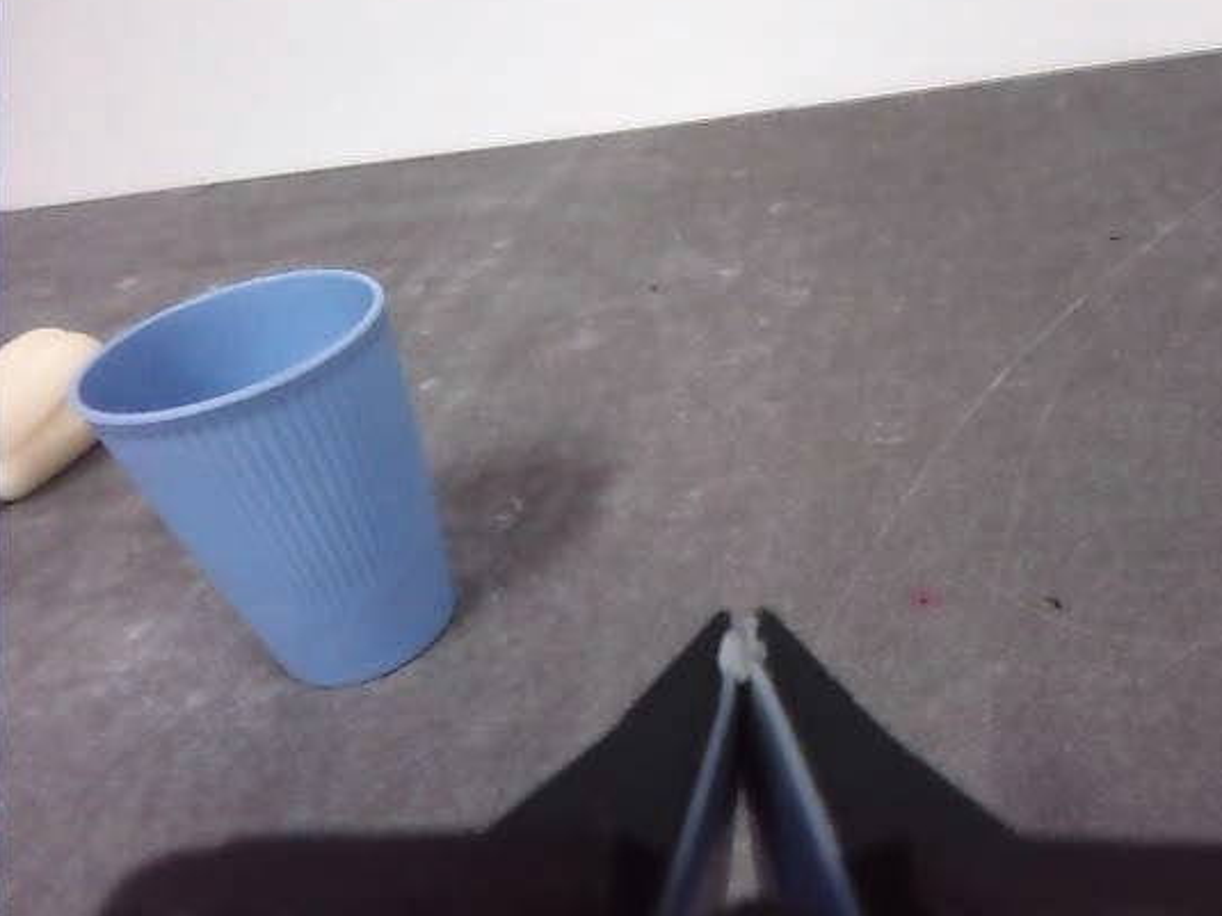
1. If you measured the cup at pixel 275,478 with a tape, what would you get along its longest side? Give it in mm.
123 millimeters
2. Guess how far the cup at pixel 275,478 is from the lens. Give it in mm.
271 millimeters
